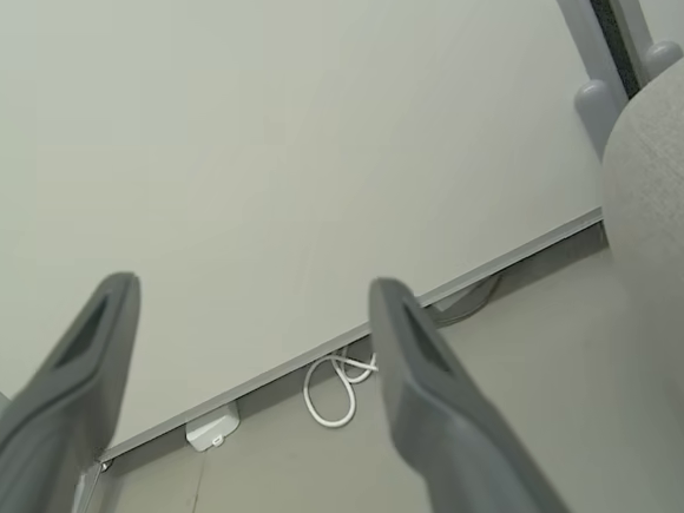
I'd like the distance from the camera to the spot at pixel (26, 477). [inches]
2.5 in.

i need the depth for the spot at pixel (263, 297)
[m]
0.837 m.

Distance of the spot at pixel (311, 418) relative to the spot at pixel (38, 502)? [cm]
86.4 cm.

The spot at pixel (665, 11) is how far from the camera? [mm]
685 mm.

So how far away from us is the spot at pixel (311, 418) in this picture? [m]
0.898 m.

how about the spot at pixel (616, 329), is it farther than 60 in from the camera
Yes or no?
No.

